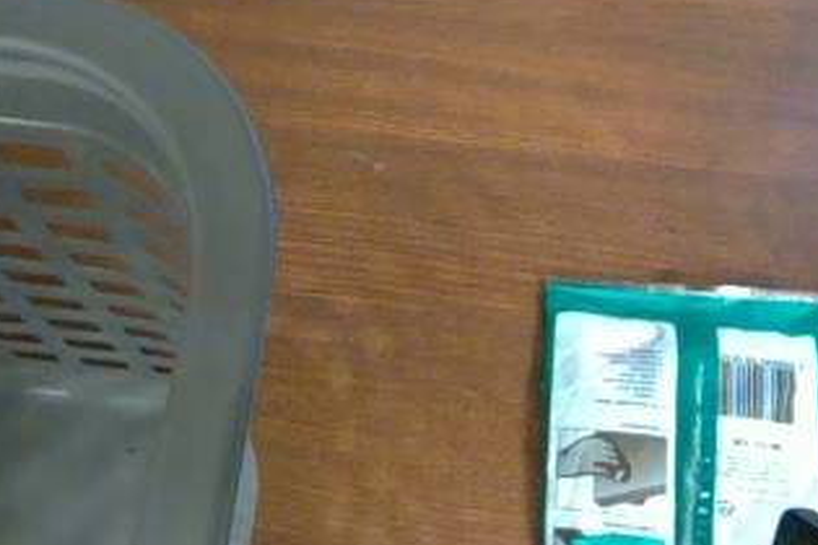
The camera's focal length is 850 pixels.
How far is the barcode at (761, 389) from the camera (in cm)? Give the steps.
Actual size: about 3.4 cm
Opposite edges: (723, 386), (793, 392)
Size in the image = sqrt((793 - 723)^2 + (392 - 386)^2) = 70 px
Distance = focal length * actual size / size in the image = 850 * 3.4 / 70 = 41.3 cm
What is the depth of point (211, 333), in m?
0.161
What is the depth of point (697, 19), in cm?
52.7
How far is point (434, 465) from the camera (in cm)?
43.3
